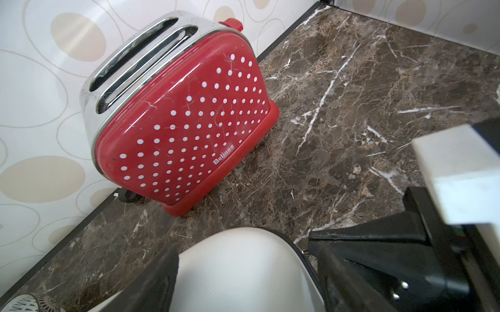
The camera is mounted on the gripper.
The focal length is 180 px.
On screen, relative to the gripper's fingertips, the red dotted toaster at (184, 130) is higher.
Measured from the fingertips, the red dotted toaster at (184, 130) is 17.0 cm away.
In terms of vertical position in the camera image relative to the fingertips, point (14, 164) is further up.
